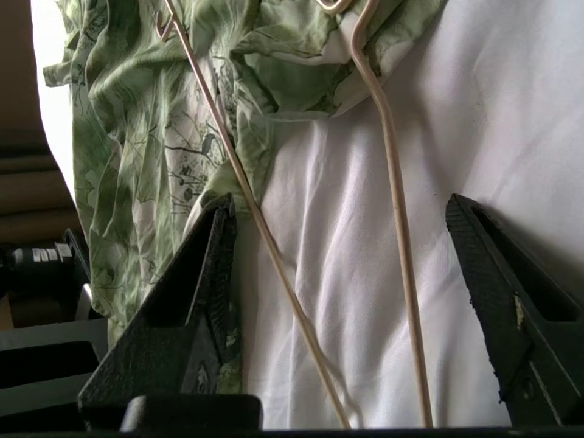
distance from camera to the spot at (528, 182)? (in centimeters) 10.4 cm
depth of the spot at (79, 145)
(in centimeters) 42.4 cm
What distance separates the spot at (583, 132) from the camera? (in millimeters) 91 mm
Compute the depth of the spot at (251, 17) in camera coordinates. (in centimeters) 18.3 cm
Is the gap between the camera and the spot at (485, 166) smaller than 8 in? yes
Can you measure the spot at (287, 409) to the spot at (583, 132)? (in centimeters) 19.6 cm
